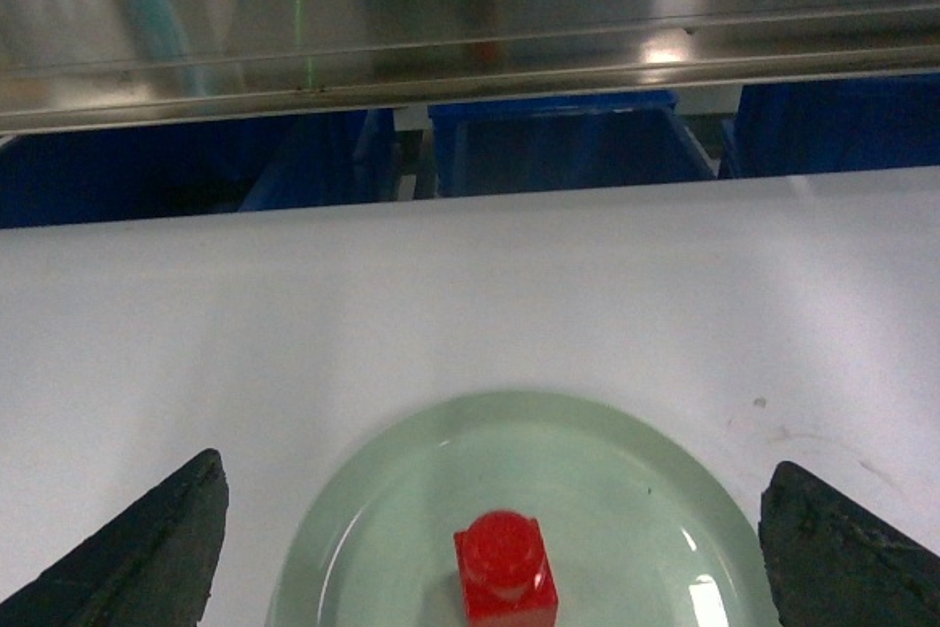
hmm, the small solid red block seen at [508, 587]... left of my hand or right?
right

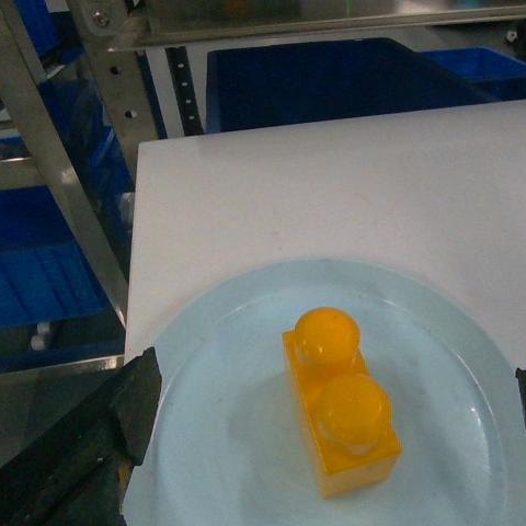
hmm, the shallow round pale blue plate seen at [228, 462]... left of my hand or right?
left

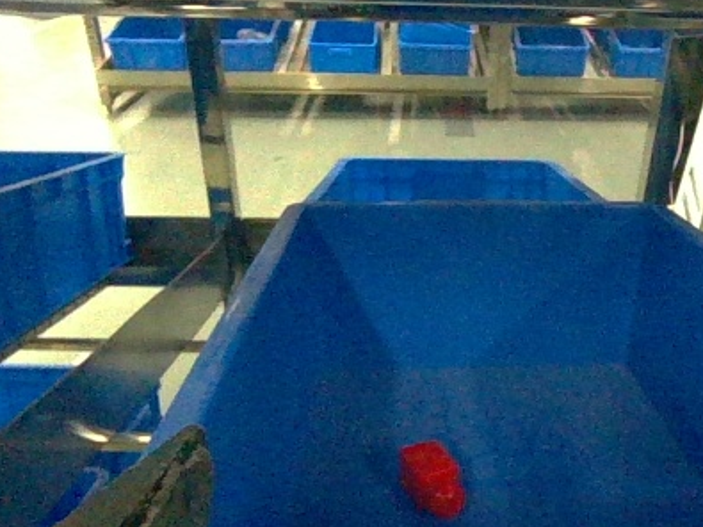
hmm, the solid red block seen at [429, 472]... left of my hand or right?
left

